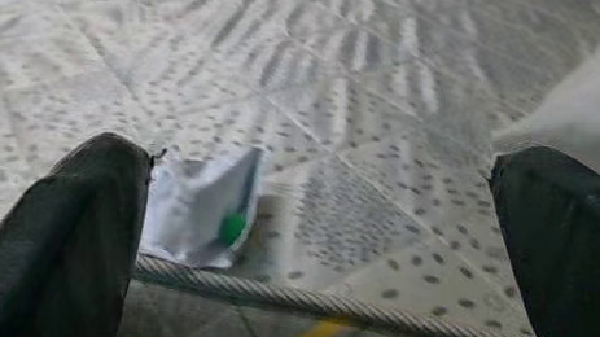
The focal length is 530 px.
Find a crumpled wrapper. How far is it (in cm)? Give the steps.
Pixel: (204, 209)
Opposite edges: (192, 266), (210, 159)
Size in pixels = √((210 − 192)² + (266 − 159)²) = 109 px
True size ≈ 6.0 cm
Distance from the camera = focal length × true size ÷ size in pixels = 530 × 6.0 ÷ 109 = 29.2 cm
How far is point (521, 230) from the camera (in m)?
0.091
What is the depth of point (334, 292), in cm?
28.1
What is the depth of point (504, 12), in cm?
68.1
